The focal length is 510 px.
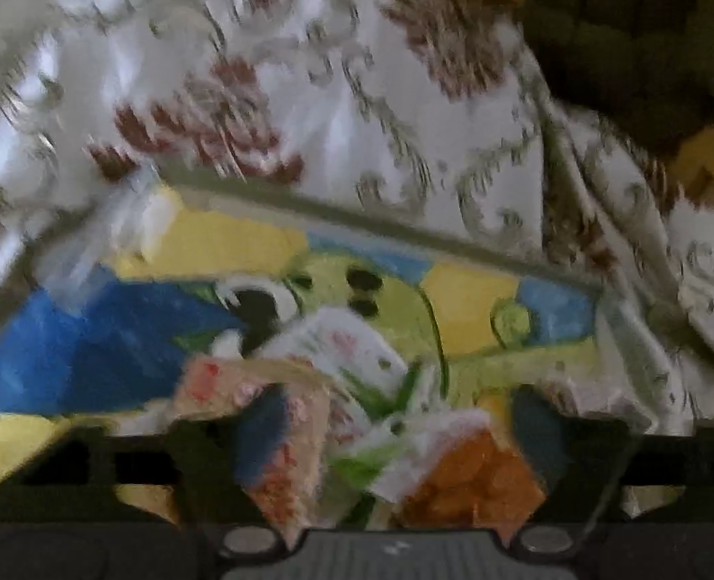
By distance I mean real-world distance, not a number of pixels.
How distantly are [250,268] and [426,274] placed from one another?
0.394 feet

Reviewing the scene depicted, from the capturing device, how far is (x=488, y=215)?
42.7 centimetres

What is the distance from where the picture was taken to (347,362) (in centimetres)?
27.5

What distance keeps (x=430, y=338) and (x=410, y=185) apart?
15.5 centimetres

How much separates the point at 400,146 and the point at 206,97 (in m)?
0.169

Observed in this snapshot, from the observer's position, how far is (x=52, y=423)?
7.64 inches

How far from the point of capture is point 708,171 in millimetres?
487

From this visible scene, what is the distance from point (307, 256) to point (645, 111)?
1.618ft

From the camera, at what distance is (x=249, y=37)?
383mm

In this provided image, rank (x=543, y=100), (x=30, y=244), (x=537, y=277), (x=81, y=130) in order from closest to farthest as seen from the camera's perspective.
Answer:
(x=30, y=244) → (x=81, y=130) → (x=537, y=277) → (x=543, y=100)

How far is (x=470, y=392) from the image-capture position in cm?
29.0

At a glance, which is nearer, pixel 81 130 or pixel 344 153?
pixel 81 130

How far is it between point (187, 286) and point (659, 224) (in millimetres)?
401

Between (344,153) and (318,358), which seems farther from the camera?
(344,153)

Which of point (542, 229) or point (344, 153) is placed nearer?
point (344, 153)

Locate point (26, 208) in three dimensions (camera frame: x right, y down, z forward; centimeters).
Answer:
(-20.8, -4.8, 26.3)

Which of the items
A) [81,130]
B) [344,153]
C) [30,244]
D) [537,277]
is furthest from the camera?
[344,153]

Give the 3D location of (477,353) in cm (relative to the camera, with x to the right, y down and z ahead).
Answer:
(7.6, 4.1, 31.4)

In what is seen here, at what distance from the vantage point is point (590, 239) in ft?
1.426

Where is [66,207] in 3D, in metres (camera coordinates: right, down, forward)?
(-0.187, -0.050, 0.282)

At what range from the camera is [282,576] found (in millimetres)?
51

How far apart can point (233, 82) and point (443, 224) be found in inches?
8.11

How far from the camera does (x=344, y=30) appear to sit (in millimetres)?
426
